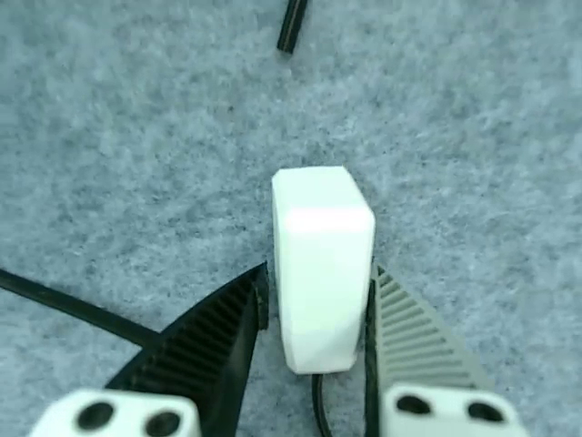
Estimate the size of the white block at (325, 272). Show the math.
Actual size: about 5.6 cm
Opposite edges: (321, 167), (329, 371)
Size in the image = sqrt((329 - 321)^2 + (371 - 167)^2) = 204 px
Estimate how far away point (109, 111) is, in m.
0.111
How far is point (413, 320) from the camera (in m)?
0.098
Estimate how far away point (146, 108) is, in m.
0.110
